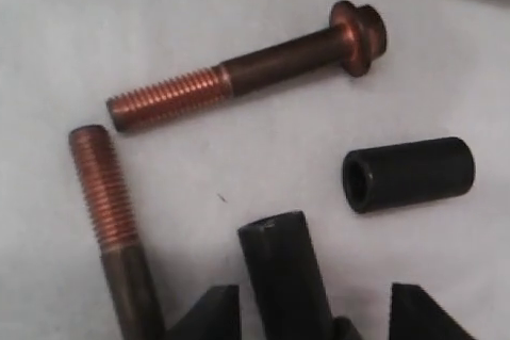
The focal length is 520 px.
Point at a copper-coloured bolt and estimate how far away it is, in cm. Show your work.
Position in the image: (355, 37)
Edges: (130, 132), (384, 24)
Size in pixels = √((384 − 130)² + (132 − 24)²) = 276 px
True size ≈ 7.5 cm
Depth = focal length × true size / size in pixels = 520 × 7.5 / 276 = 14.1 cm
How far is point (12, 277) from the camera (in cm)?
12.8
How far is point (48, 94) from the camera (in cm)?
13.2
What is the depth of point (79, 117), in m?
0.134
